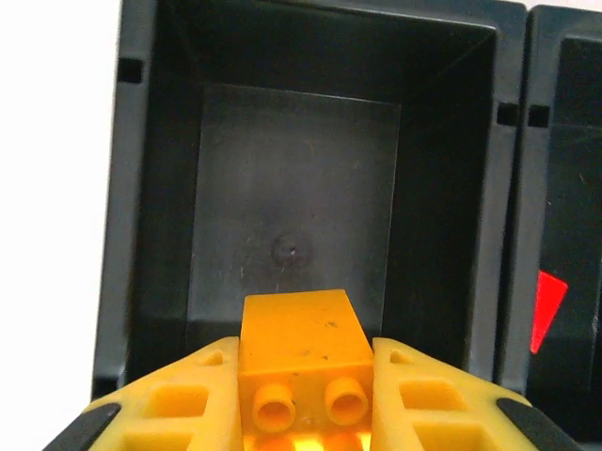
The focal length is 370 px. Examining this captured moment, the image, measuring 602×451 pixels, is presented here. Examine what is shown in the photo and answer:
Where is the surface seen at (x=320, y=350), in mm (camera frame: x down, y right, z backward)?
(28, 4, -83)

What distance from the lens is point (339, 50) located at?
0.141 metres

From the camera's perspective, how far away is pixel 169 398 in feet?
0.224

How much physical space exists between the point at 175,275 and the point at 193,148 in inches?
2.24

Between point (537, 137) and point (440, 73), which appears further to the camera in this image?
point (440, 73)

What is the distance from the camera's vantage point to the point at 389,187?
18.8cm

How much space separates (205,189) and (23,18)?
0.114 m

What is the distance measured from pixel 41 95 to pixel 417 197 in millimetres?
180

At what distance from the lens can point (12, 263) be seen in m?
0.174

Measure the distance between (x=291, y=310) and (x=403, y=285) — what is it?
83 mm

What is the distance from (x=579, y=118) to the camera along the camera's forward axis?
0.632 feet

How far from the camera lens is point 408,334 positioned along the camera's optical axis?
0.160m

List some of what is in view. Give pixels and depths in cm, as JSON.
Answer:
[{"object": "yellow-orange lego", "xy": [301, 340], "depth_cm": 8.7}]

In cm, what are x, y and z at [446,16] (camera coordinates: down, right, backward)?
(-6.5, 4.5, -11.4)

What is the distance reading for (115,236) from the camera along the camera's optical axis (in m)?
0.104

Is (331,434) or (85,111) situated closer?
(331,434)

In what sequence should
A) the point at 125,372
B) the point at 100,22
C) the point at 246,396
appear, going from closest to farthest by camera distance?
the point at 246,396
the point at 125,372
the point at 100,22

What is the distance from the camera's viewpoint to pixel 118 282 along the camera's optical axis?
105 mm
